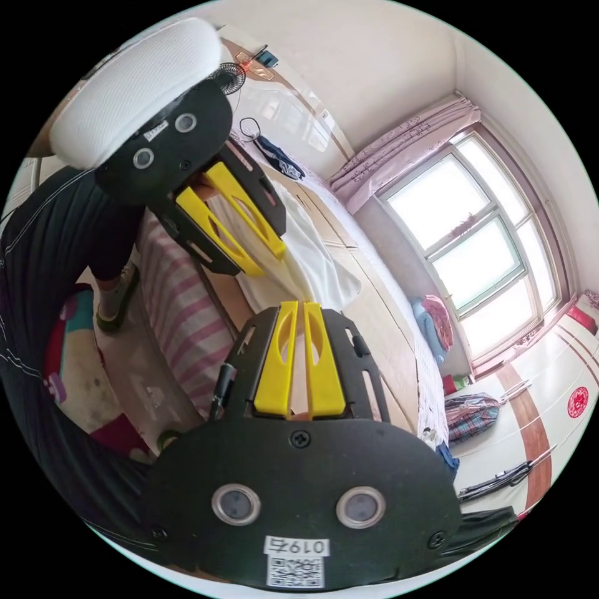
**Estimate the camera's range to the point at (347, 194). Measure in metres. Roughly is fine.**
2.7

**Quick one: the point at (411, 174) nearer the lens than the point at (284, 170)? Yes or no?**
no

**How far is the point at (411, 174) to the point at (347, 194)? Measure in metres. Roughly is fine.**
1.4

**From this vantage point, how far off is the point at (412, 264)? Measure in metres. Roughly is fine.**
2.6

